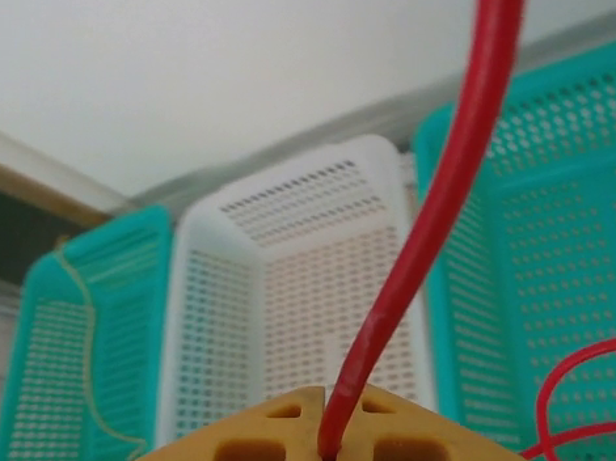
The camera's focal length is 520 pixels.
Query: Guess how far point <138, 435> is from the lens.
Result: around 0.631 metres
Query: How far is point <507, 207> from me, looking through this camera?
Result: around 0.482 metres
Query: What's the depth to point <520, 136>?
Result: around 0.446 metres
Query: Is the camera closer to point <350, 402> than to point <193, 121>? Yes or no?
Result: yes
Query: So how far away from us is point <11, 440> in this picture?
Result: around 0.617 metres
